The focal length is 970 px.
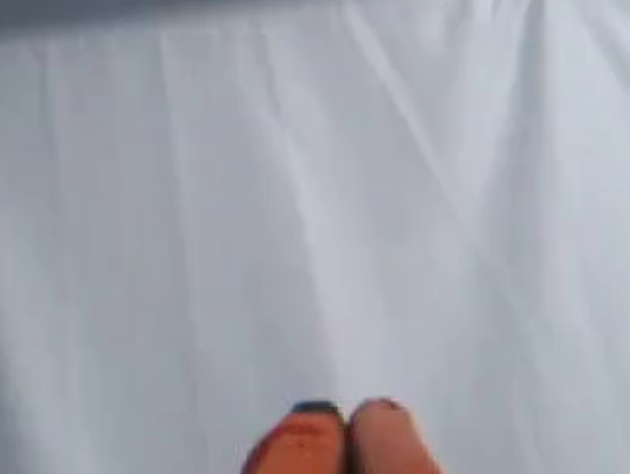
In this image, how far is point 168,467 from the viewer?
552mm

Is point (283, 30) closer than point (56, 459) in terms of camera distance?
No

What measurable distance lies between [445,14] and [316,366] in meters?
0.26

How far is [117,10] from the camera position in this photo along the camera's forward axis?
0.81 m

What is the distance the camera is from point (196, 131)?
24.66 inches

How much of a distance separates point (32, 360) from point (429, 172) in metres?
0.27

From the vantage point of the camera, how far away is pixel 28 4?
803 mm

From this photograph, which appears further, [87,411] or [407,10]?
[407,10]

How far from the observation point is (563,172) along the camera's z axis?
23.55 inches

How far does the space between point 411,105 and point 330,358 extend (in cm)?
17.7

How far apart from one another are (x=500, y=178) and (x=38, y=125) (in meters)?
0.30

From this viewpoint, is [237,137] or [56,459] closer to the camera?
[56,459]

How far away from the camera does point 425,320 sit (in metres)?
0.59

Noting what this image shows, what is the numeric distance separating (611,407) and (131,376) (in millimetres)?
281

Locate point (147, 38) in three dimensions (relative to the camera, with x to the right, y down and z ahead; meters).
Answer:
(-0.112, -0.132, 0.647)

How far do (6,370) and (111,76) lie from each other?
0.662 ft

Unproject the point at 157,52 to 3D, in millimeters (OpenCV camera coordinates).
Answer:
(-105, -122, 644)

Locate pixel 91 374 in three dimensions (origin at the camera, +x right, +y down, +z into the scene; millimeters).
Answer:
(-129, 79, 569)

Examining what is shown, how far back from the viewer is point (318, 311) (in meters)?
0.58

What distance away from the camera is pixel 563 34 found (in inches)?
24.89

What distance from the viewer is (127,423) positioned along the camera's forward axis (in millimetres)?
560
